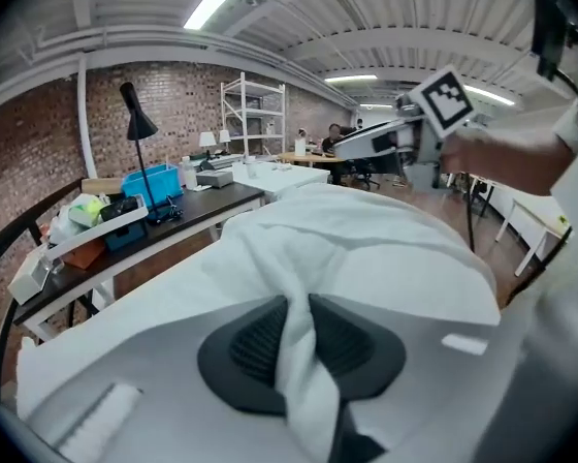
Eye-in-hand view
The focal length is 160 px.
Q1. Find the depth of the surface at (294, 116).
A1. roughly 3.43 m

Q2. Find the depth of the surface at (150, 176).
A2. roughly 0.58 m

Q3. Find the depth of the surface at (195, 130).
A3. roughly 2.01 m

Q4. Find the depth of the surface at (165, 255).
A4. roughly 1.46 m

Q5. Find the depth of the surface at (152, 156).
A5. roughly 1.69 m

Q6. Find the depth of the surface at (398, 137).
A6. roughly 0.15 m

